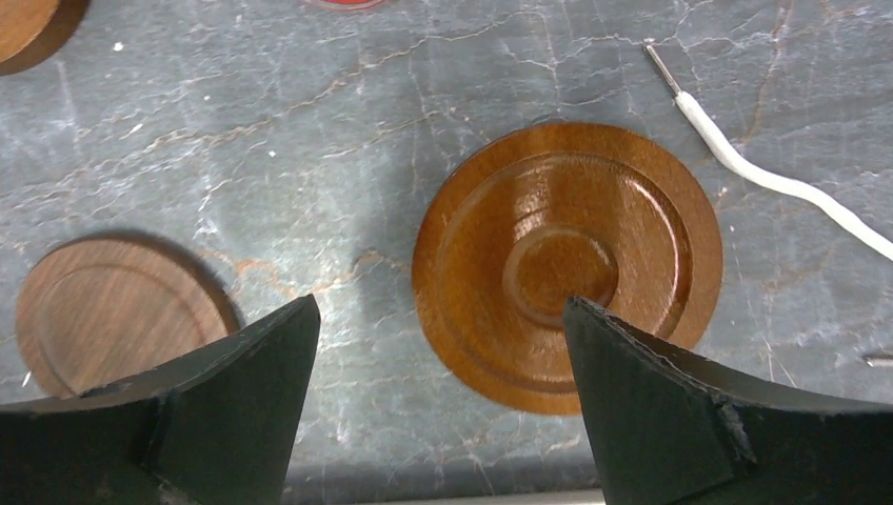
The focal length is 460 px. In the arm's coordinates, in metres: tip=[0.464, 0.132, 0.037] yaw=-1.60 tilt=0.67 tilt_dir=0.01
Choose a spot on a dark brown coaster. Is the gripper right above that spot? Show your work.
Dark brown coaster: pixel (41, 32)
Spot straight below the gripper: (441, 289)
Offset right in the picture ≈ -0.132 m
Offset up in the picture ≈ 0.087 m
Picture right, in the arm's axes = (cos(yaw), sin(yaw)) = (cos(-1.60), sin(-1.60)) = (-0.029, -1.000)
Picture up, in the arm's axes = (-sin(yaw), cos(yaw)) = (1.000, -0.029)
Move = offset right × picture right + offset up × picture up = -0.132 × (-0.029, -1.000) + 0.087 × (1.000, -0.029) = (0.091, 0.129) m
New position = tip + move = (0.464, 0.132) + (0.091, 0.129) = (0.555, 0.261) m
Distance to move = √(0.091² + 0.129²) = 0.158 m
Lined up (within 0.02 m)? 0.158 ≥ 0.02, so no
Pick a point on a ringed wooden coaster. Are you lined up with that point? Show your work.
Ringed wooden coaster: pixel (569, 215)
Spot straight below the gripper: (441, 289)
Offset right in the picture ≈ 0.044 m
Offset up in the picture ≈ 0.027 m
Picture right, in the arm's axes = (cos(yaw), sin(yaw)) = (cos(-1.60), sin(-1.60)) = (-0.029, -1.000)
Picture up, in the arm's axes = (-sin(yaw), cos(yaw)) = (1.000, -0.029)
Move = offset right × picture right + offset up × picture up = 0.044 × (-0.029, -1.000) + 0.027 × (1.000, -0.029) = (0.026, -0.045) m
New position = tip + move = (0.464, 0.132) + (0.026, -0.045) = (0.490, 0.087) m
Distance to move = √(0.026² + (-0.045)²) = 0.052 m
Lined up (within 0.02 m)? 0.052 ≥ 0.02, so no
